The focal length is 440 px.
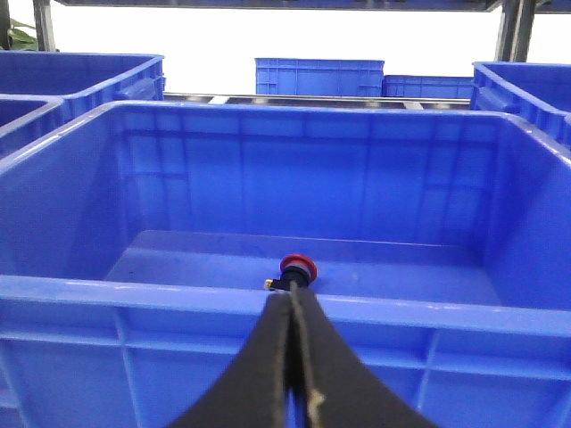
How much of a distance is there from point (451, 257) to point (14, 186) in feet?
1.414

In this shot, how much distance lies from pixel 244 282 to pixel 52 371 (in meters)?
0.250

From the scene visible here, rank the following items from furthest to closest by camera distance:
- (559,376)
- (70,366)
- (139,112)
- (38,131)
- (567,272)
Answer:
(139,112) > (38,131) > (567,272) > (70,366) > (559,376)

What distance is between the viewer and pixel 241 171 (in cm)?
49.8

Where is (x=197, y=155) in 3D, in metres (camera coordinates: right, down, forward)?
(-0.096, -0.054, 0.494)

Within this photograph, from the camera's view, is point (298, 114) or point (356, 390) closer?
point (356, 390)

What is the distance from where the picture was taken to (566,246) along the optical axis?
0.331m

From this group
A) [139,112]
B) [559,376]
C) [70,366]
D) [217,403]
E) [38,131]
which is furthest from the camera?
[139,112]

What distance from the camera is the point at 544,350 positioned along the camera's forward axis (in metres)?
0.190

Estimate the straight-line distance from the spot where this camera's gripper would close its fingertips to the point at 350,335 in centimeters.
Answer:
8.6

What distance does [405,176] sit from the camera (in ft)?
1.589

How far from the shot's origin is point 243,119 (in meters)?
0.471

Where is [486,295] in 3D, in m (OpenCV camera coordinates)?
(0.203, 0.092, 0.442)

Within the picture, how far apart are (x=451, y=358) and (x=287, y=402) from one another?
14.2 cm

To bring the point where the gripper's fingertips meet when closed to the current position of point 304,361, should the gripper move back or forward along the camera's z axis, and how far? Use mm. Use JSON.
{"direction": "back", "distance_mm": 35}

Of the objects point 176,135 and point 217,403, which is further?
point 176,135

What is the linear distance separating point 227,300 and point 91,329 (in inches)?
2.75

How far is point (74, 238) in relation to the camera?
0.399 metres

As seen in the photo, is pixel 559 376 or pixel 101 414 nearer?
pixel 559 376

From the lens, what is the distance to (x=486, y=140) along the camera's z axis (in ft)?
1.512

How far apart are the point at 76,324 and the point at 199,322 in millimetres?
59

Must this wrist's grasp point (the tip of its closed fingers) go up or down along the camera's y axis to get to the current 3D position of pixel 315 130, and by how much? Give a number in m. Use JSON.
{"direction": "up", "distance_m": 0.110}

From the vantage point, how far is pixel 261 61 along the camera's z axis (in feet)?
4.850

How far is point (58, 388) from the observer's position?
0.228 m

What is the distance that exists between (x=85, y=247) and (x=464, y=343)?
35.1 centimetres

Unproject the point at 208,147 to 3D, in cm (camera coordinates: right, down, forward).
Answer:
(-8.3, -6.3, 48.9)

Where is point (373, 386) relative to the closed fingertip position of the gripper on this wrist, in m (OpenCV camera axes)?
(0.012, -0.002, -0.045)
